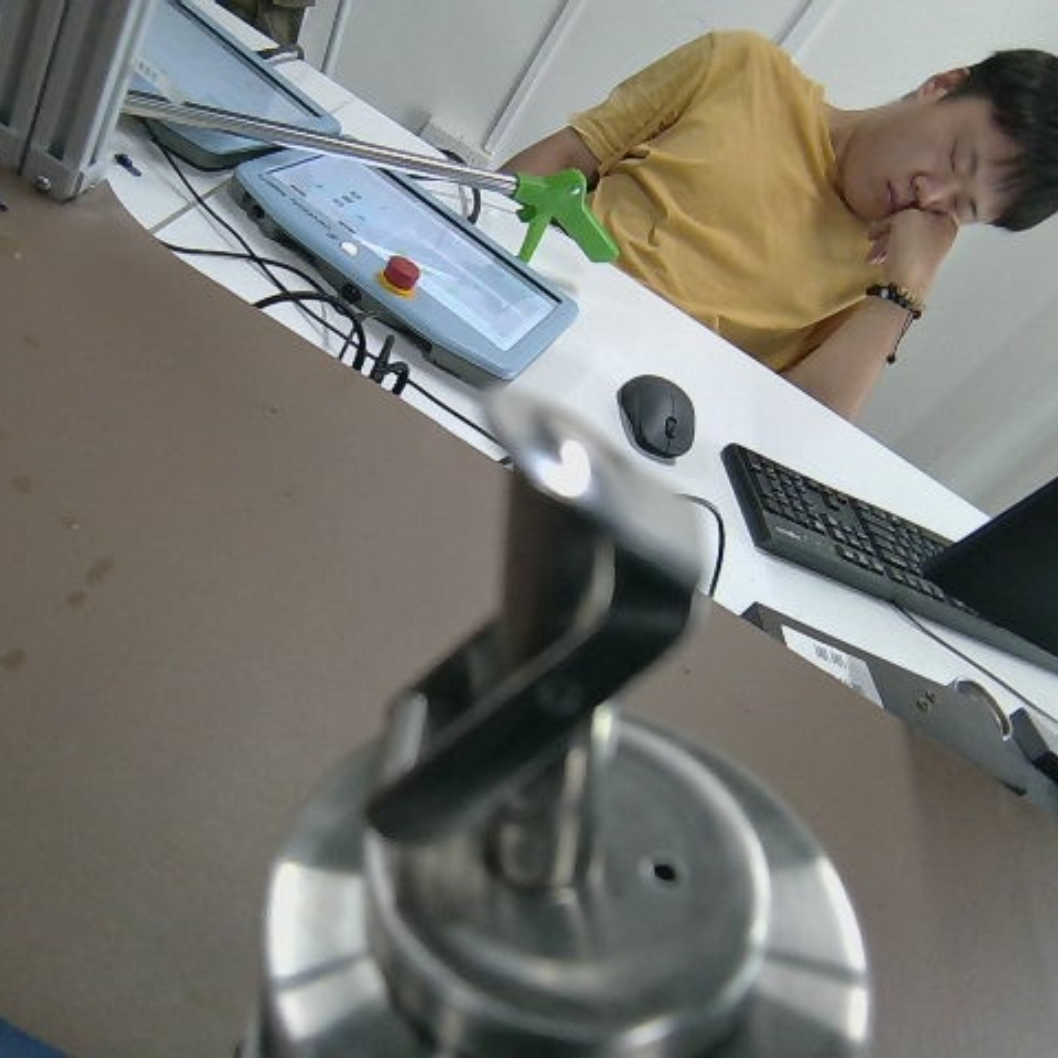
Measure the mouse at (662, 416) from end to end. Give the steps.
Real size ≈ 6.6 cm
Edges: (622, 416), (693, 416)
Size in pixels = 693 - 622 = 71 px
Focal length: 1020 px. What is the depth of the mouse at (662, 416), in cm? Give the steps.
Distance = focal length * real size / size in pixels = 1020 * 6.6 / 71 = 94.8 cm
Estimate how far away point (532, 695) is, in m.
0.148
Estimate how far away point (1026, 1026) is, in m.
0.499
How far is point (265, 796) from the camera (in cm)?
37.5
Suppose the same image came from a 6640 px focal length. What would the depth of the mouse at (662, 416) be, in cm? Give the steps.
Distance = focal length * real size / size in pixels = 6640 * 6.6 / 71 = 617.2 cm
